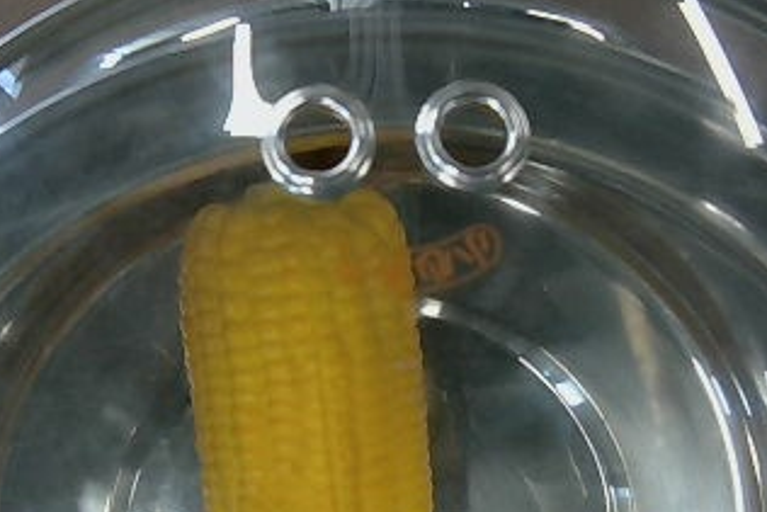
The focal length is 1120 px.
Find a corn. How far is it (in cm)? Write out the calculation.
Position in the image: (297, 287)
Opposite edges: (195, 407), (424, 378)
Span in the image = sqrt((424 - 195)**2 + (407 - 378)**2) = 231 px
Actual span ~ 4.8 cm
Distance from the camera = focal length * actual span / span in the image = 1120 * 4.8 / 231 = 23.3 cm
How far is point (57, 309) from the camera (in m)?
0.223
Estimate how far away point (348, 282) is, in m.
0.223
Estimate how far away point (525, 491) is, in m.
0.293
